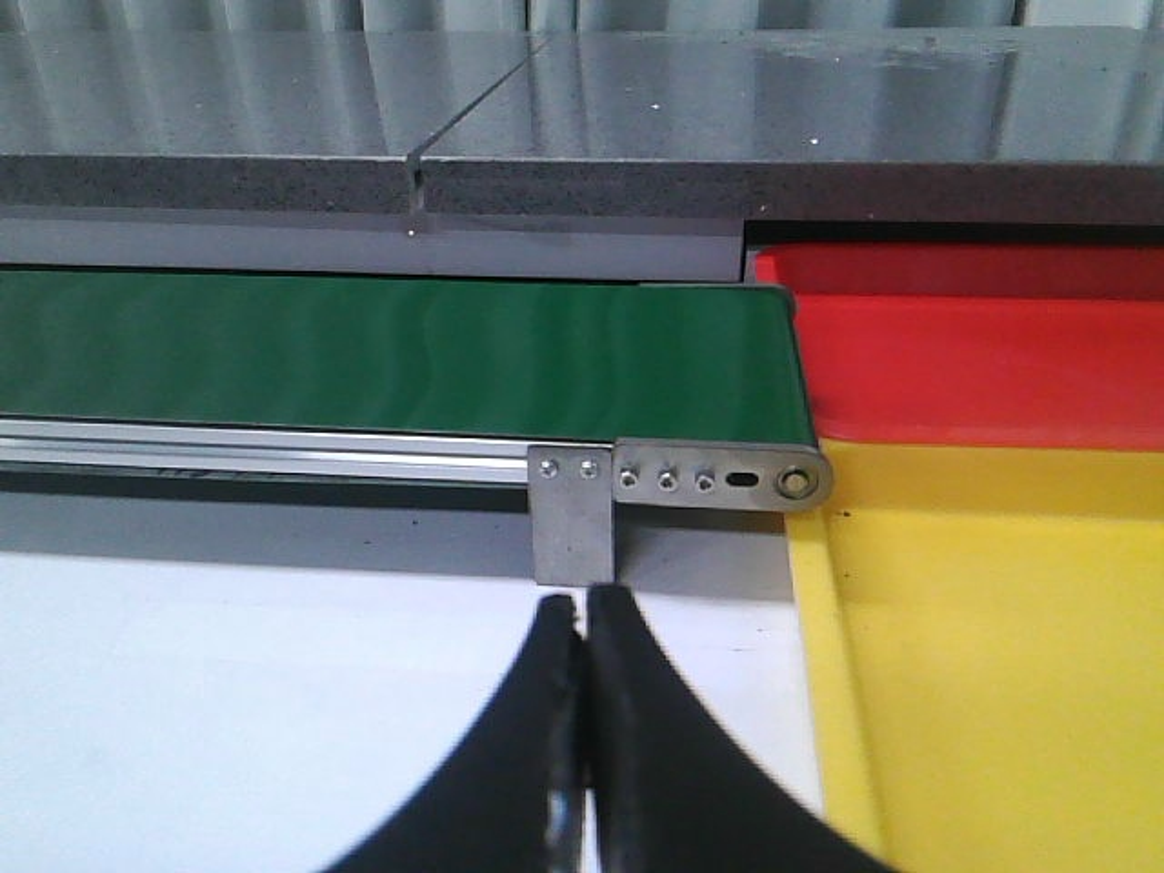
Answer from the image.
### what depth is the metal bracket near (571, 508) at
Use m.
Looks like 0.351 m.

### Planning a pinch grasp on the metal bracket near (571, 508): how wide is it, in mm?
It's about 32 mm across.

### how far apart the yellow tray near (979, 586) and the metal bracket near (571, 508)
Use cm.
My estimate is 16.6 cm.

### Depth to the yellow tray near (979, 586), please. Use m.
The yellow tray near (979, 586) sits about 0.361 m away.

